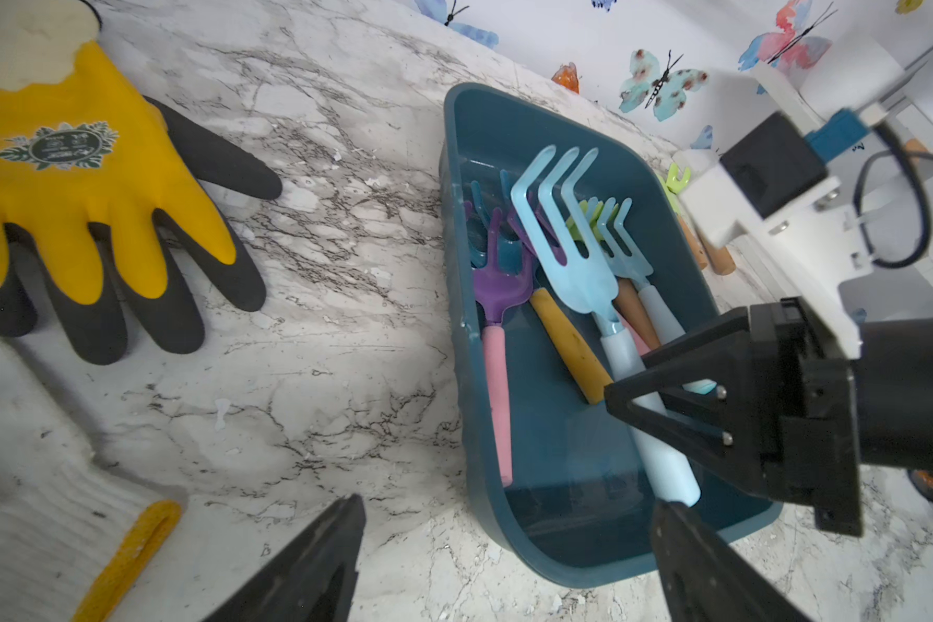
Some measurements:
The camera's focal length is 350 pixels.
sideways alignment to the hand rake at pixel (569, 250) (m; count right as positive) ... 0.05
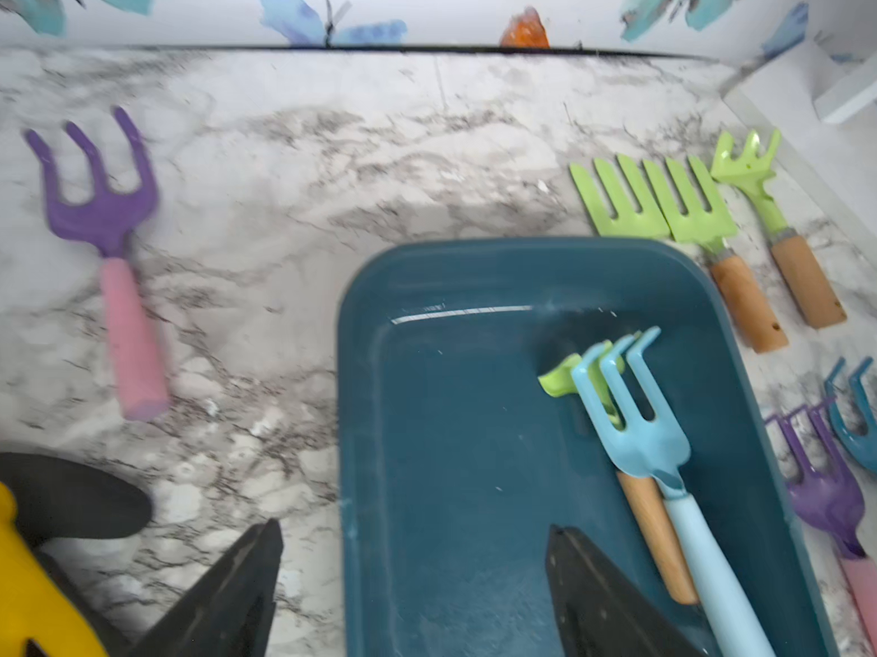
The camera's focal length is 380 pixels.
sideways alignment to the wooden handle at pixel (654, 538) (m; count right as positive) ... 0.16
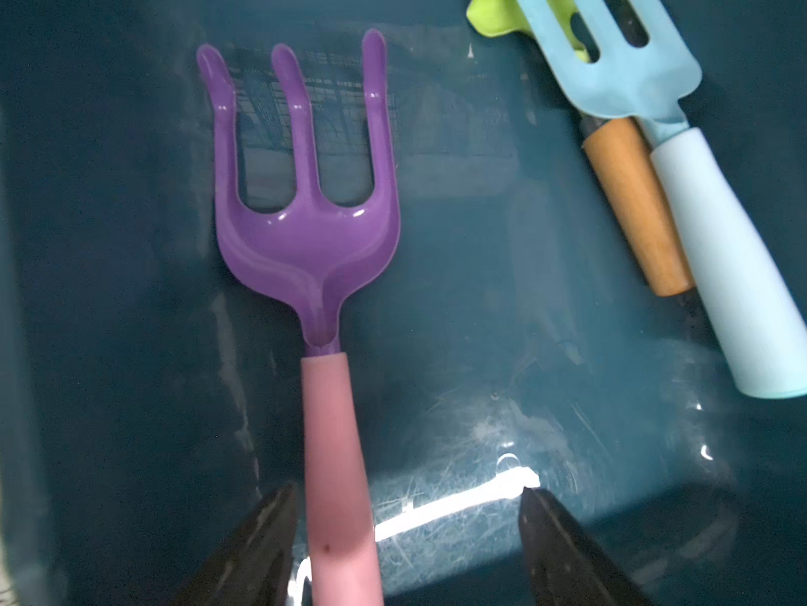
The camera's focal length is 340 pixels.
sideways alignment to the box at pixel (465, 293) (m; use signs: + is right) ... 0.03
